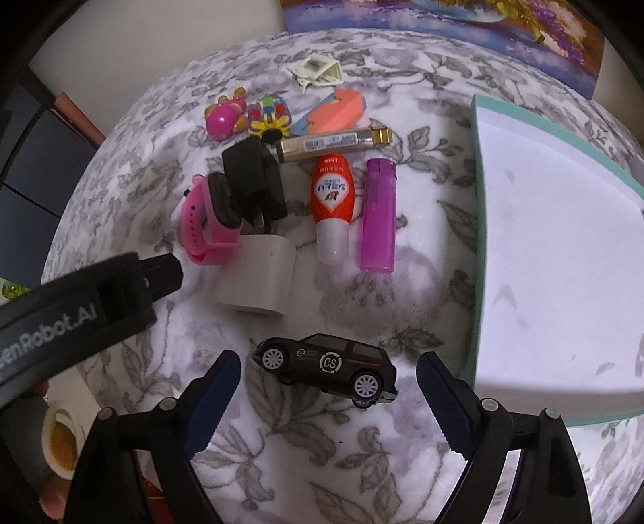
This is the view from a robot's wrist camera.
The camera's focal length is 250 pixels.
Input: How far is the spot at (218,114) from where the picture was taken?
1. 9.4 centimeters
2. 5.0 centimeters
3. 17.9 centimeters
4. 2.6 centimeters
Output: 3. 17.9 centimeters
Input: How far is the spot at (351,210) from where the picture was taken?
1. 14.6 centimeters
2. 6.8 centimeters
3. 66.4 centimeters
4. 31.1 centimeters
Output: 1. 14.6 centimeters
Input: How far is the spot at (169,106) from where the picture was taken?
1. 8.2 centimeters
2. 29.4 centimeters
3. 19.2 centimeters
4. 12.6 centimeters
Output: 2. 29.4 centimeters
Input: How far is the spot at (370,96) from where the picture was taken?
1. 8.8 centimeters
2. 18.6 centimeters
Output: 2. 18.6 centimeters
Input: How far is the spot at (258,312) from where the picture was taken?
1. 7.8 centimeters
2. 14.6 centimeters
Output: 2. 14.6 centimeters
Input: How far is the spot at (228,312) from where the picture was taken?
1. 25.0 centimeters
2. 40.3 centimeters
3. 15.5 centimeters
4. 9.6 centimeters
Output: 3. 15.5 centimeters
